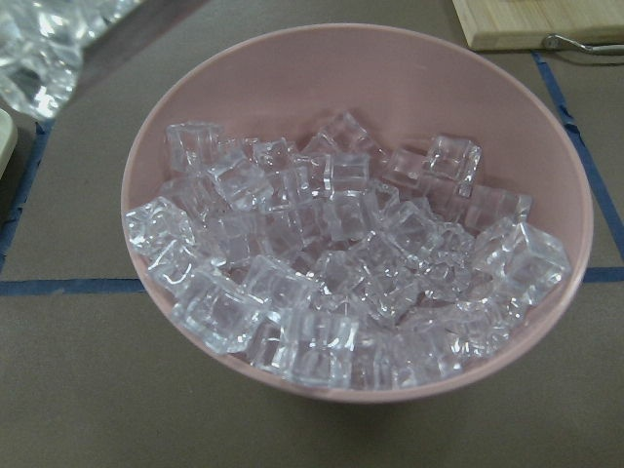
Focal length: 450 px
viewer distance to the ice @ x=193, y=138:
9.2 in
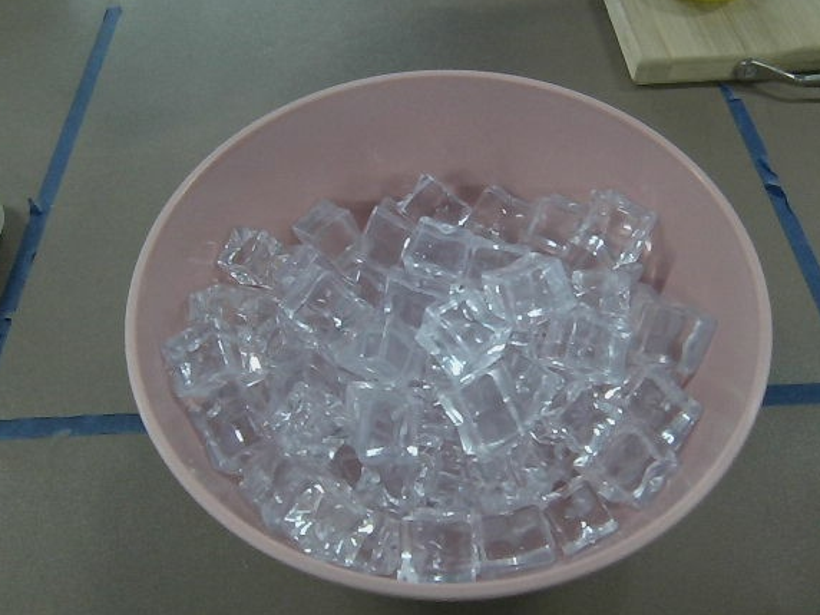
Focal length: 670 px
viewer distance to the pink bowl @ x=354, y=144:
11.0 in
